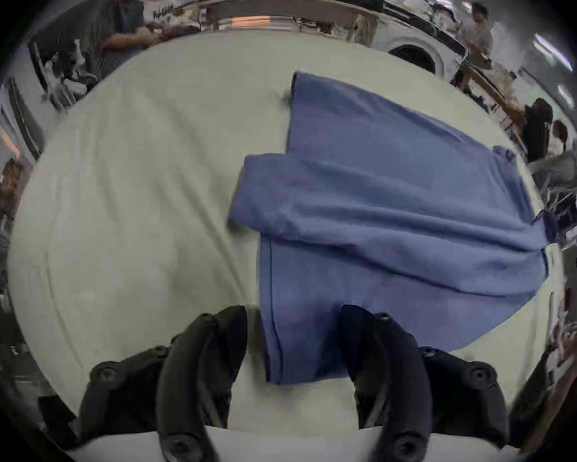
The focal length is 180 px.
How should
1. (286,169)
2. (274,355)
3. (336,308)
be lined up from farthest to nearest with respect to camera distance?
1. (286,169)
2. (336,308)
3. (274,355)

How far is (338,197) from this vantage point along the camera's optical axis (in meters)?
0.159

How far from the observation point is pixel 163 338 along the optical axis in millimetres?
88

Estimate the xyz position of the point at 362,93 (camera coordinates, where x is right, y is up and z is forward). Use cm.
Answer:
(9.6, 17.9, 18.0)

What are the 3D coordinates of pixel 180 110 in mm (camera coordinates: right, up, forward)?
(-127, 139, 157)

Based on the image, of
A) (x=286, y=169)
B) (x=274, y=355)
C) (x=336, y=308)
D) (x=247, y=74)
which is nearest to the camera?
(x=274, y=355)

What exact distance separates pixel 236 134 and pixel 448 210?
251 millimetres

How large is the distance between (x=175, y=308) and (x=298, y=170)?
0.486 feet

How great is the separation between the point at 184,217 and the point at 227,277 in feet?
0.175

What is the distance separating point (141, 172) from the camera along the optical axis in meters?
0.127

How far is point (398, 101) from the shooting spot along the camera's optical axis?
0.658 feet

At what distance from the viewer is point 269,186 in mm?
136

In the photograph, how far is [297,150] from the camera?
0.140 meters

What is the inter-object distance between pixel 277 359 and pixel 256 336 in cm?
2.1

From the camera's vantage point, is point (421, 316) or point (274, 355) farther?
point (421, 316)

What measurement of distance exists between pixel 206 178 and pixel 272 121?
83mm

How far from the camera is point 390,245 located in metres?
0.146

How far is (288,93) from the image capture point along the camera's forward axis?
17.4cm

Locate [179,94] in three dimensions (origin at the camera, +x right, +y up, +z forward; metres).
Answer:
(-0.149, 0.184, 0.172)

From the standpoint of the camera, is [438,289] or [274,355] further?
[438,289]

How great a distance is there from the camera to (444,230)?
158 mm

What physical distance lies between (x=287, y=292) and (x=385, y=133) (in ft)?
0.727
